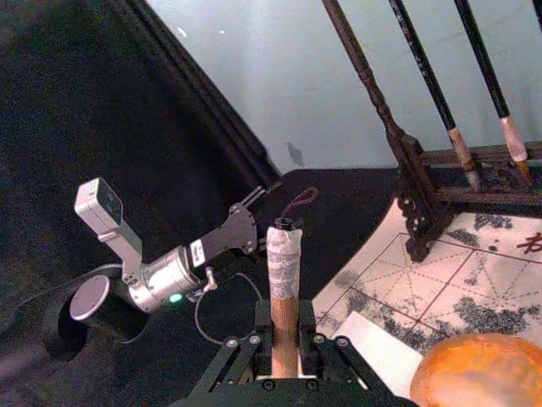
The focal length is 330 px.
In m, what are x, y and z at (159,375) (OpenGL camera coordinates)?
(-0.176, -0.276, -0.532)

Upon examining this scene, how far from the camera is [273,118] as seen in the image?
2.667 feet

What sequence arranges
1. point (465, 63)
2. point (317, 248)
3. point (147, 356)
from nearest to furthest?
1. point (465, 63)
2. point (317, 248)
3. point (147, 356)

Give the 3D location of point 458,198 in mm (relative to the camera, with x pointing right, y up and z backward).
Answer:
(189, 5, -330)

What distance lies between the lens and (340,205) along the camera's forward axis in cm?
59.8

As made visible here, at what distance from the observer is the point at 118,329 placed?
0.402 metres

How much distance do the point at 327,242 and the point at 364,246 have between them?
80 mm

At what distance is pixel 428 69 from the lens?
10.22 inches

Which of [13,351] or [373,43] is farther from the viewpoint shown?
[373,43]

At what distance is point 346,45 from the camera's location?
30.6 centimetres

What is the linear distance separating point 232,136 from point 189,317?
536 millimetres

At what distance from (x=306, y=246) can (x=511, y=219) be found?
0.290 m

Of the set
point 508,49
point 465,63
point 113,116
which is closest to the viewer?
point 508,49

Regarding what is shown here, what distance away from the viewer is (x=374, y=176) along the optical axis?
602 mm

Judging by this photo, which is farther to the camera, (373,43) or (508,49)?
(373,43)

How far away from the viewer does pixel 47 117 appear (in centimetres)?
81.6

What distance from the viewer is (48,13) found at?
0.807 metres

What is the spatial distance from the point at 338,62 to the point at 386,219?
10.08 inches

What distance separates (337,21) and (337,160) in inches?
17.56

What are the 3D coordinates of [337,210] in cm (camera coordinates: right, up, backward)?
(12.1, -1.2, -58.9)

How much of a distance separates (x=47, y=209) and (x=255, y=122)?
1.883 feet

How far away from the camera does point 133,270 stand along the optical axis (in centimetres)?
38.1

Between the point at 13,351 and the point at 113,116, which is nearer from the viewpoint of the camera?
the point at 13,351
